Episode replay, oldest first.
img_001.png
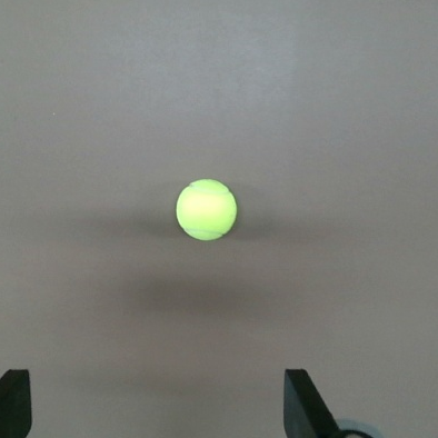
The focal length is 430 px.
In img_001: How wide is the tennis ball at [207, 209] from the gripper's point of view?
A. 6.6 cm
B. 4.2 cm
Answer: A.
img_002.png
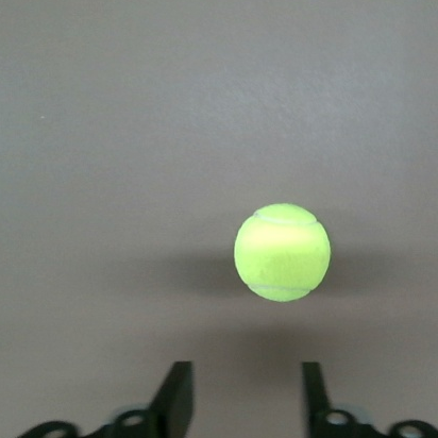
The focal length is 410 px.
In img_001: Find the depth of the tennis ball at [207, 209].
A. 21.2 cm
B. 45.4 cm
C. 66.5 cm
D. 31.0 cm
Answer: B.
